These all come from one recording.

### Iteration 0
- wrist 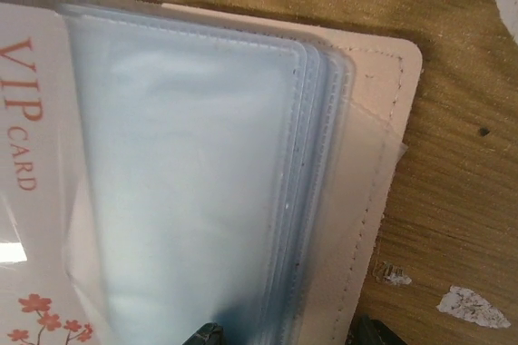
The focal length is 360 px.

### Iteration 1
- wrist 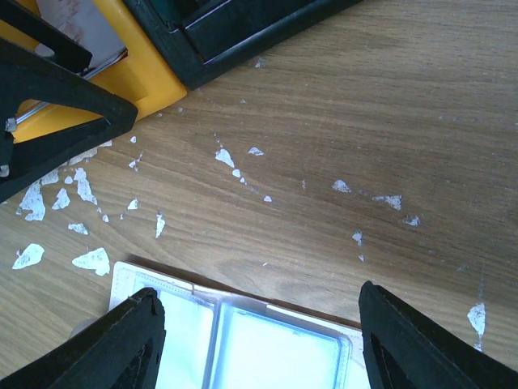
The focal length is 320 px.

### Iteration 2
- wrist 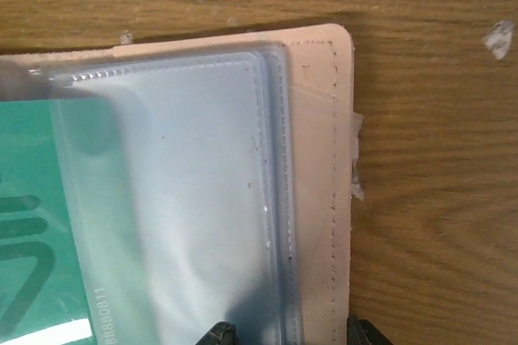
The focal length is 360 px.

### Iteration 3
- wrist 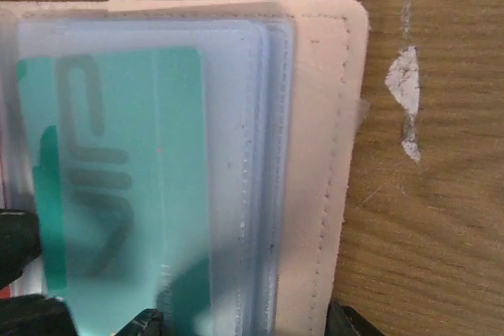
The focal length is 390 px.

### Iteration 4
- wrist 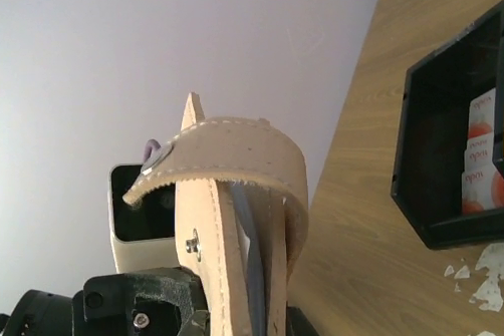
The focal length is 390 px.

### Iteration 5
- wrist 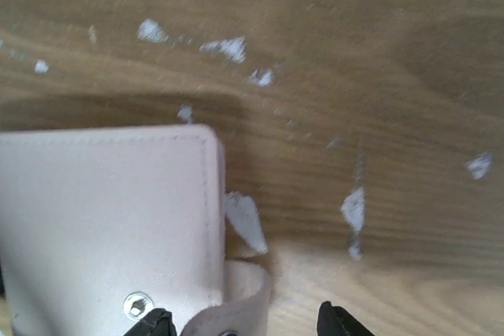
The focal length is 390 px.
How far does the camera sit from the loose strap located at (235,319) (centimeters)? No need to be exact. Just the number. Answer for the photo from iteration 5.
9
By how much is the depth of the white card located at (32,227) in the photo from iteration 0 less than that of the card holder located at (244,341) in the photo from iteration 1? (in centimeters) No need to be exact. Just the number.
8
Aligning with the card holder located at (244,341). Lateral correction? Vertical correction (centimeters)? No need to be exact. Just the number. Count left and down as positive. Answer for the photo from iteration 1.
(1, 7)
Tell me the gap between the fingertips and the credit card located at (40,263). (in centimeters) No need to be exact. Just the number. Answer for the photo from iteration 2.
7
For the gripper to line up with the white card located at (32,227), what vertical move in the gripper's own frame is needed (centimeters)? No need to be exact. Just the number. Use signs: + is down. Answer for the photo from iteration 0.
-3
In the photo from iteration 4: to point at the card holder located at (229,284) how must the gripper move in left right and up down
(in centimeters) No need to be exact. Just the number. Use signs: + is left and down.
(0, -2)
